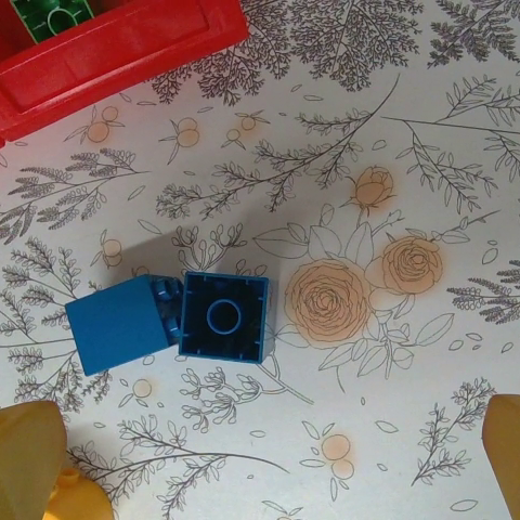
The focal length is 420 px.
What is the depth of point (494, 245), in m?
0.187
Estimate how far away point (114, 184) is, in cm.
21.1
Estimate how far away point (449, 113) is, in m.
0.194
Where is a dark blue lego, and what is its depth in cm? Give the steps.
Position in the image: (126, 322)
Edge pixels: (117, 285), (142, 356)
Size in the image = sqrt((142 - 117)^2 + (356 - 285)^2) = 75 px
True size: about 3.1 cm
Depth = focal length * true size / size in the image = 420 * 3.1 / 75 = 17.4 cm
